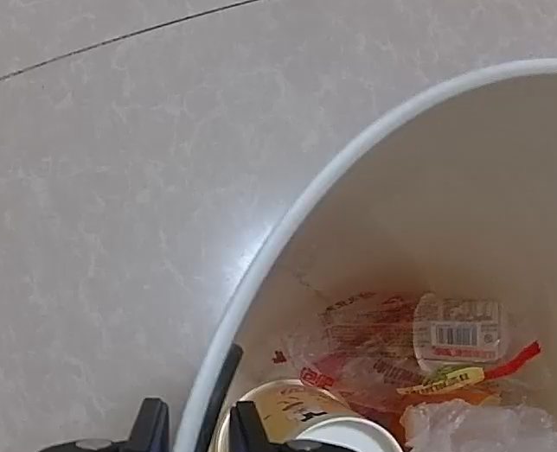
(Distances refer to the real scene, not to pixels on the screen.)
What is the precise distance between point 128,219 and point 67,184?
1.81 inches

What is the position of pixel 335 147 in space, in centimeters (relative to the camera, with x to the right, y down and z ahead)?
(3.8, -5.3, 44.3)

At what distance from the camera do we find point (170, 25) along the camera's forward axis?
45.1 cm

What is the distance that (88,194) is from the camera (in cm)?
40.6

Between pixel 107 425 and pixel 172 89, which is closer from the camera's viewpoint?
pixel 107 425

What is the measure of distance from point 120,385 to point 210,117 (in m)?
0.182

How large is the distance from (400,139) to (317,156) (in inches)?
11.23

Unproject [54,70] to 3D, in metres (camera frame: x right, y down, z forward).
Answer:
(-0.150, -0.108, 0.426)

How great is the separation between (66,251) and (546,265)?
0.275 m

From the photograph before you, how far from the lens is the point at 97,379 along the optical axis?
1.229ft

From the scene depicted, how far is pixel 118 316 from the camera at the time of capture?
15.26 inches

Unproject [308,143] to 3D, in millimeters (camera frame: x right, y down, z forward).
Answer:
(20, -54, 440)

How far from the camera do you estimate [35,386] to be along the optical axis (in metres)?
0.367

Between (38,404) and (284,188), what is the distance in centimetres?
20.3

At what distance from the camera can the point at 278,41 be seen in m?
0.459

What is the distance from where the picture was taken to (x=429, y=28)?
0.484 m

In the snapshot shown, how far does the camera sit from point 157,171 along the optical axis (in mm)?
417

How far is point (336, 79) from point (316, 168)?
0.233ft

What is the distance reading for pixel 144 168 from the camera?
0.416 metres
